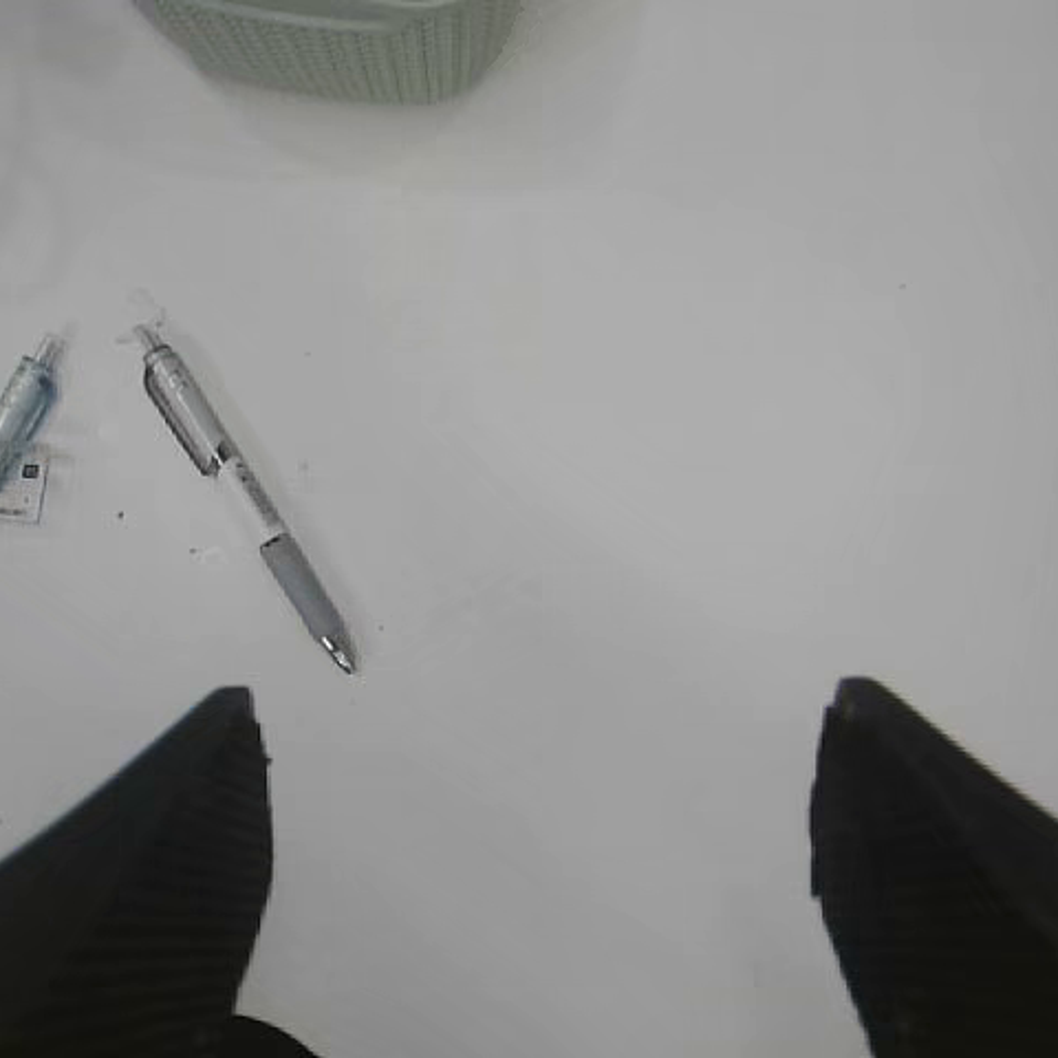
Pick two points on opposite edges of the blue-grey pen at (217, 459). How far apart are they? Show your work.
True size ~ 15.1 cm
Edges: (135, 330), (351, 670)
Apparent size = sqrt((351 - 135)**2 + (670 - 330)**2) = 403 px
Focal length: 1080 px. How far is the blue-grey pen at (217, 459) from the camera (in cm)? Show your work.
Distance = focal length * true size / apparent size = 1080 * 15.1 / 403 = 40.5 cm
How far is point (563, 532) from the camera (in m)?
0.403
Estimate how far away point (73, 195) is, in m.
0.414
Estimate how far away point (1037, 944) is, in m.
0.072
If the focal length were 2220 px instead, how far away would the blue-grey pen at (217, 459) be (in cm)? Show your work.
Distance = focal length * true size / apparent size = 2220 * 15.1 / 403 = 83.2 cm
